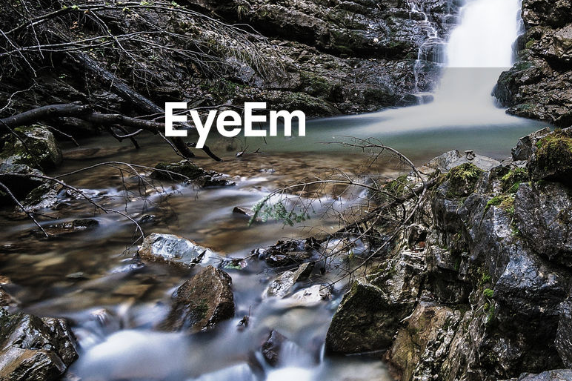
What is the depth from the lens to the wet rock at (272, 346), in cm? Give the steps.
Edges: (278, 331), (267, 363)
True size across the view ≈ 24.2 cm
Size in pixels = √((278 − 267)² + (363 − 331)²) = 34 px
Focal length ≈ 490 px
Distance from the camera = focal length × true size / size in pixels = 490 × 24.2 / 34 = 348.8 cm
